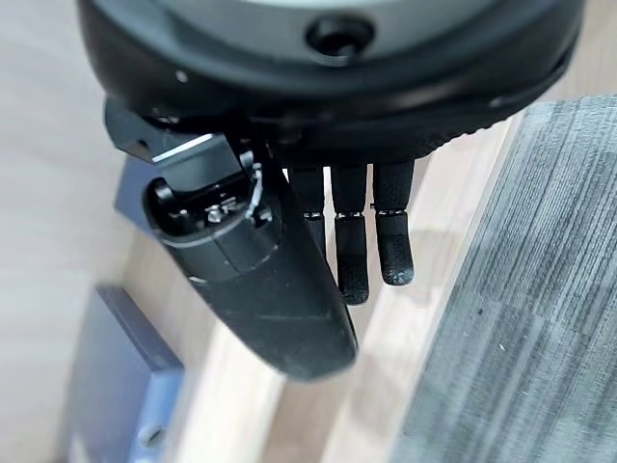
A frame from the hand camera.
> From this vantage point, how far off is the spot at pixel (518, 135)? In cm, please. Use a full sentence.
The camera's distance to the spot at pixel (518, 135) comes out to 52.2cm.
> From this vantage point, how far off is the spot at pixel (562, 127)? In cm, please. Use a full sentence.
The camera's distance to the spot at pixel (562, 127) comes out to 48.7cm.
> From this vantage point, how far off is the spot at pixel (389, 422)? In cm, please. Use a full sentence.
The camera's distance to the spot at pixel (389, 422) comes out to 52.8cm.
